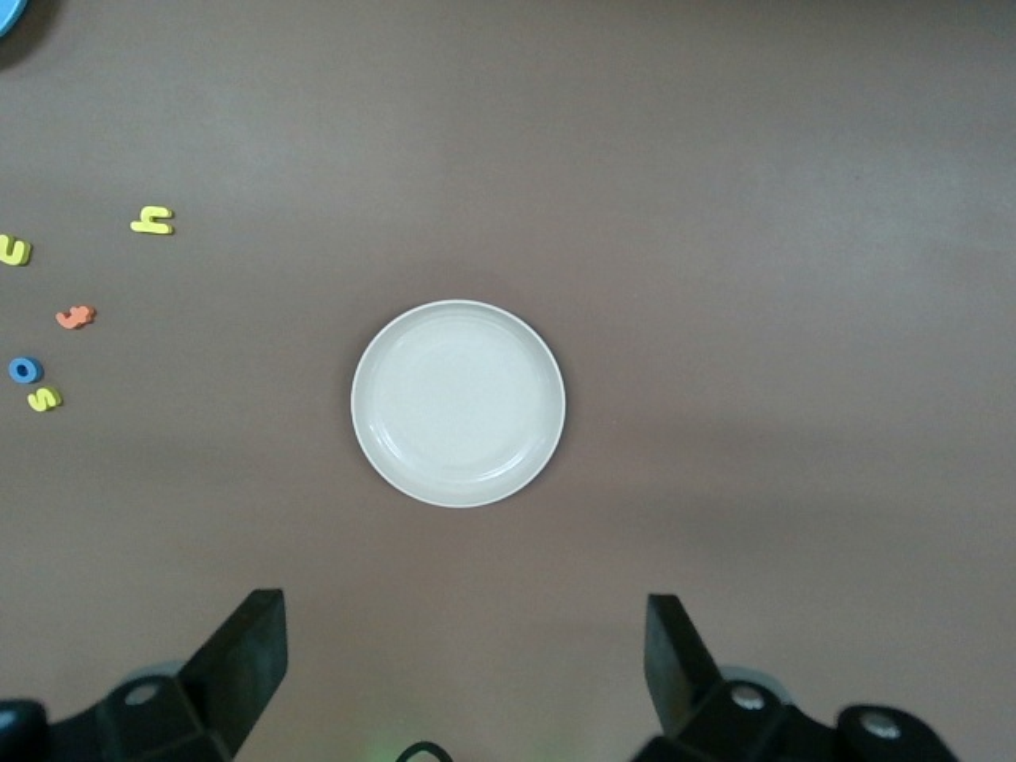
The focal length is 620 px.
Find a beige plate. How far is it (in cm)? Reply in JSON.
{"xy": [457, 402], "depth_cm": 59.1}
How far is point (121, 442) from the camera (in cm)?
60.1
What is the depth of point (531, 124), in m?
0.546
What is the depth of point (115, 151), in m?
0.547
